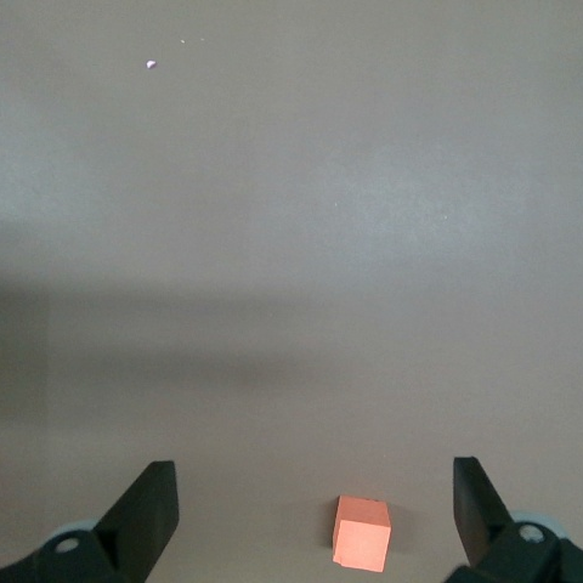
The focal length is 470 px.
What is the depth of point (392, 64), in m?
0.558
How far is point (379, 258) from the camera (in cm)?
58.2
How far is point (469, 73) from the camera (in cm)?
56.2
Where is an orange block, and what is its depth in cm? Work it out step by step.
Position in the image: (362, 527)
Endpoints: (334, 529), (389, 538)
Size in pixels = sqrt((389 - 334)**2 + (538 - 529)**2) = 56 px
True size ~ 6.7 cm
Depth = focal length * true size / size in pixels = 470 * 6.7 / 56 = 56.2 cm
